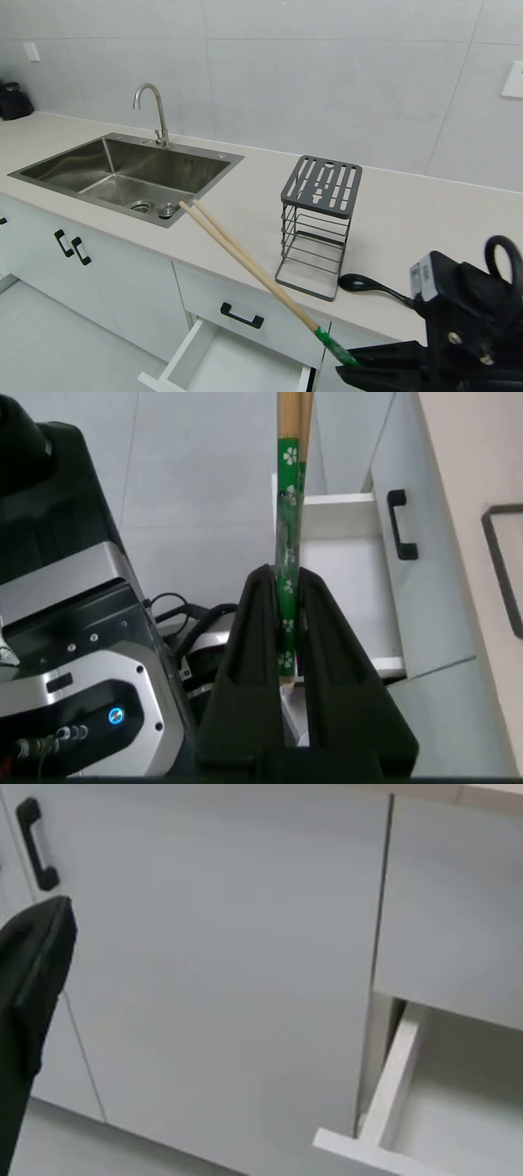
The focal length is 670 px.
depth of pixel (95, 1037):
33.0 inches.
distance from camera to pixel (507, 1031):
30.8 inches.
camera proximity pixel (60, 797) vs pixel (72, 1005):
Pixel (60, 797).
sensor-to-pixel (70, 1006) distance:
32.2 inches.
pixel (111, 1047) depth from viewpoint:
33.0 inches.
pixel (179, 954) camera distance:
26.7 inches.
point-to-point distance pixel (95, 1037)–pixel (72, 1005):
2.1 inches.
